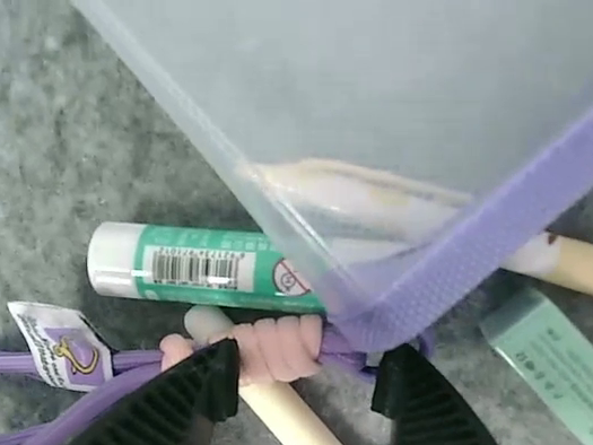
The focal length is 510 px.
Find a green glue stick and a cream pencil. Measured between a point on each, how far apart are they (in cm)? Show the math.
Green glue stick: pixel (201, 268), depth ≈ 12.6 cm
Cream pencil: pixel (307, 435), depth ≈ 13.7 cm
Offset across the image ≈ 5.2 cm
Depth offset = 13.7 − 12.6 = 1.1 cm
Distance = √(offset across the image² + depth offset²) = √(5.2² + 1.1²) = 5.3 cm
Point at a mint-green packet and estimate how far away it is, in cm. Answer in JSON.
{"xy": [558, 363], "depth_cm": 11.4}
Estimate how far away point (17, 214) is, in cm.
15.3
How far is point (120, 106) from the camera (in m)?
0.14
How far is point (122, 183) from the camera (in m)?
0.14
